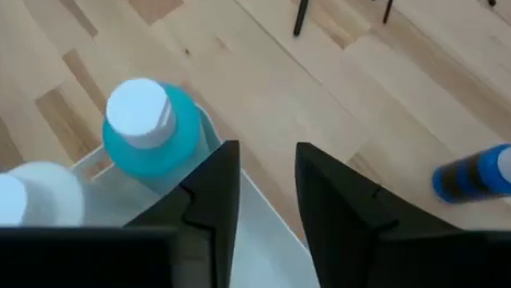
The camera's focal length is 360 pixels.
**Compared with the blue bottle at (152, 133), does the whitish bottle at (8, 198) have more room between it and the photo's bottom edge?**
No

**Would light from a torch held at the whitish bottle at (8, 198) have to travel right or left across the picture to reach the blue bottle at (152, 133)?**
Right

**Loading items starting from the right side of the image, is the blue bottle at (152, 133) loaded after or before the whitish bottle at (8, 198)?**
Before

**Sliding a ruler held flat across the picture from its bottom edge upward, which of the whitish bottle at (8, 198) or the blue bottle at (152, 133) does the ruler reach first?**
The whitish bottle

